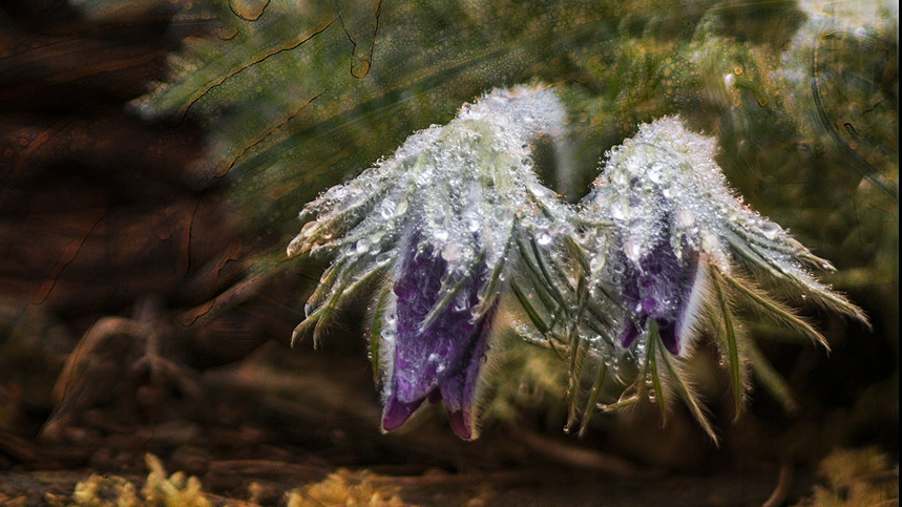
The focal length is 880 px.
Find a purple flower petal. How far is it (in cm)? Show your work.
Location: (434, 343)
Edges: (432, 249), (455, 432)
Size in the image = sqrt((455 - 432)**2 + (432 - 249)**2) = 184 px
Actual size ~ 2.8 cm
Distance = focal length * actual size / size in the image = 880 * 2.8 / 184 = 13.4 cm
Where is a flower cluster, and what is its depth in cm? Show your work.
Location: (546, 258)
Edges: (293, 254), (830, 267)
Size in the image = sqrt((830 - 293)**2 + (267 - 254)**2) = 537 px
Actual size ~ 8.2 cm
Distance = focal length * actual size / size in the image = 880 * 8.2 / 537 = 13.4 cm
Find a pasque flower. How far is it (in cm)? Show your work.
Location: (437, 248)
Edges: (383, 425), (510, 89)
Size in the image = sqrt((510 - 383)**2 + (425 - 89)**2) = 359 px
Actual size ~ 5.4 cm
Distance = focal length * actual size / size in the image = 880 * 5.4 / 359 = 13.2 cm
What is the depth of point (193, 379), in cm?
19.6
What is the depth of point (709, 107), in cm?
16.1
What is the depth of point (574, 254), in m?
0.135
